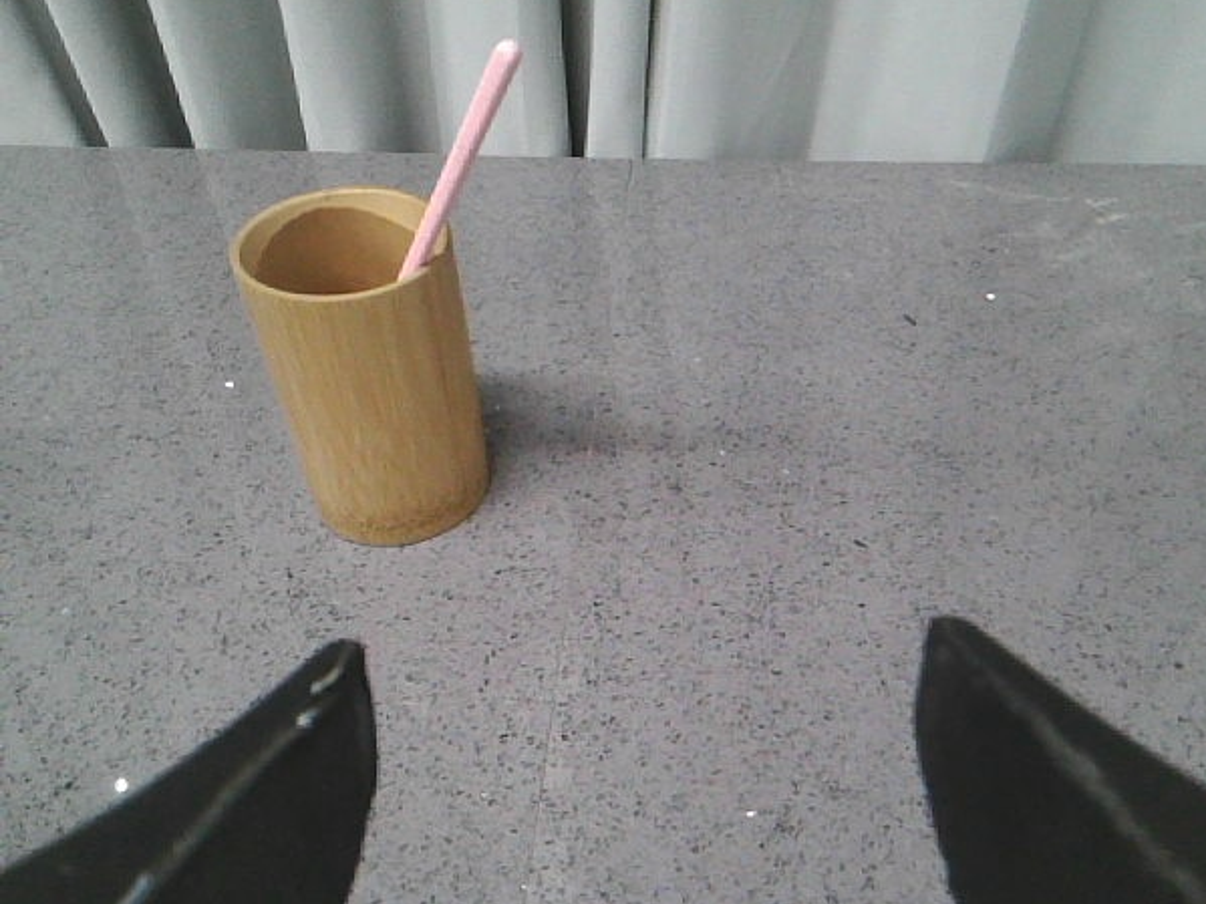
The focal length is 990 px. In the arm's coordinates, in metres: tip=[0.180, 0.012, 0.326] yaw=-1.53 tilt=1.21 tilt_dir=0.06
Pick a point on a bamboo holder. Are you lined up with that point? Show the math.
Bamboo holder: at (365, 345)
Where the gripper would land if lowered vertically: below the image
Offset right in the image ≈ -0.106 m
Offset up in the image ≈ 0.218 m
Image right, in the arm's axes = (cos(yaw), sin(yaw)) = (cos(-1.53), sin(-1.53)) = (0.041, -0.999)
Image up, in the arm's axes = (-sin(yaw), cos(yaw)) = (0.999, 0.041)
Move = offset right × image right + offset up × image up = -0.106 × (0.041, -0.999) + 0.218 × (0.999, 0.041) = (0.213, 0.115) m
New position = tip + move = (0.180, 0.012) + (0.213, 0.115) = (0.393, 0.127) m
Length of the move = √(0.213² + 0.115²) = 0.242 m
Lined up (within 0.02 m)? 0.242 ≥ 0.02, so no
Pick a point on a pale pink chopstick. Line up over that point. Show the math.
Pale pink chopstick: at (504, 61)
Where the gripper would land if lowered vertically: below the image
Offset right in the image ≈ -0.042 m
Offset up in the image ≈ 0.221 m
Image right, in the arm's axes = (cos(yaw), sin(yaw)) = (cos(-1.53), sin(-1.53)) = (0.041, -0.999)
Image up, in the arm's axes = (-sin(yaw), cos(yaw)) = (0.999, 0.041)
Move = offset right × image right + offset up × image up = -0.042 × (0.041, -0.999) + 0.221 × (0.999, 0.041) = (0.219, 0.051) m
New position = tip + move = (0.180, 0.012) + (0.219, 0.051) = (0.399, 0.063) m
Length of the move = √(0.219² + 0.051²) = 0.225 m
Lined up already (within 0.02 m)? 0.225 ≥ 0.02, so no
